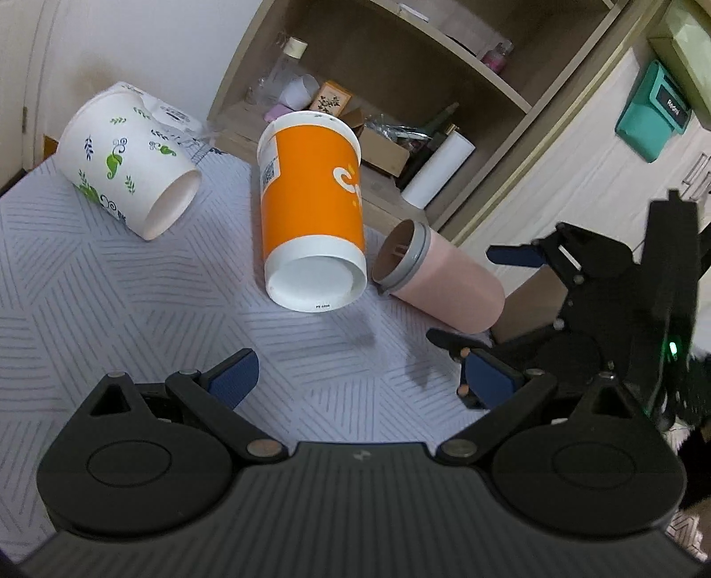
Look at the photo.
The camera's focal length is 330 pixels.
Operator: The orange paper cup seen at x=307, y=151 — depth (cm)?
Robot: The orange paper cup seen at x=307, y=151 lies at roughly 21.2 centimeters from the camera.
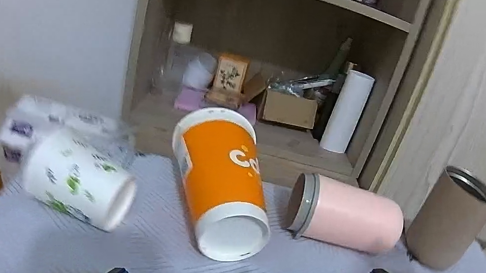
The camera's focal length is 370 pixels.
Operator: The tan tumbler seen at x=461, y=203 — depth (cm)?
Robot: The tan tumbler seen at x=461, y=203 lies at roughly 33.5 centimeters from the camera.
